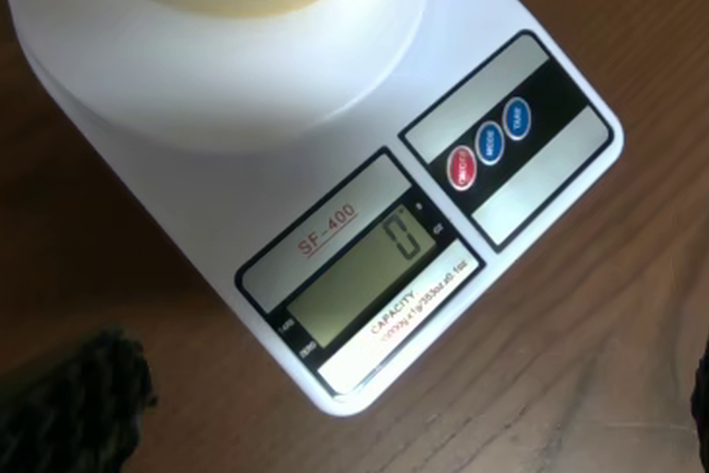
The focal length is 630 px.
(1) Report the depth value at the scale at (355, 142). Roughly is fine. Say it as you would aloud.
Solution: twenty-two centimetres
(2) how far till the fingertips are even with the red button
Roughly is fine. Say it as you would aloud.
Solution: thirteen centimetres
